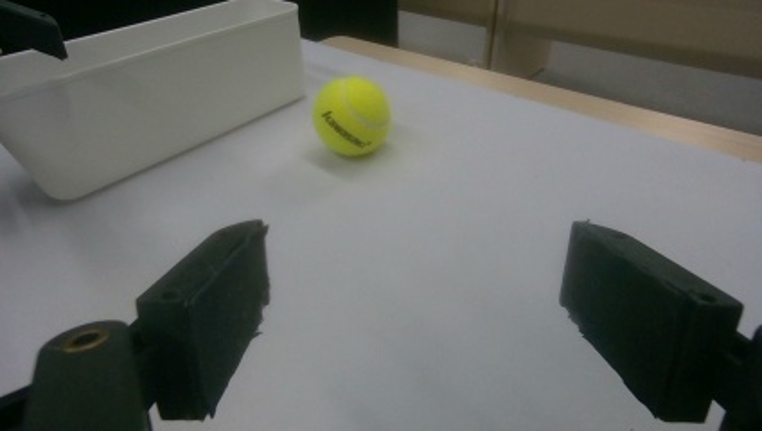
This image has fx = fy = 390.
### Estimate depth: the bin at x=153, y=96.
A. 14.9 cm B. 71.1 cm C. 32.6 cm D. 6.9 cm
C

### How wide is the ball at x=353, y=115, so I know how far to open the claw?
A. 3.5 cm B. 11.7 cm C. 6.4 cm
C

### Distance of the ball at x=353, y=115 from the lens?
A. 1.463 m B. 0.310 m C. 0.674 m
B

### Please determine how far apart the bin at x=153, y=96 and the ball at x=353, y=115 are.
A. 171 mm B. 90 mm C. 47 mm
A

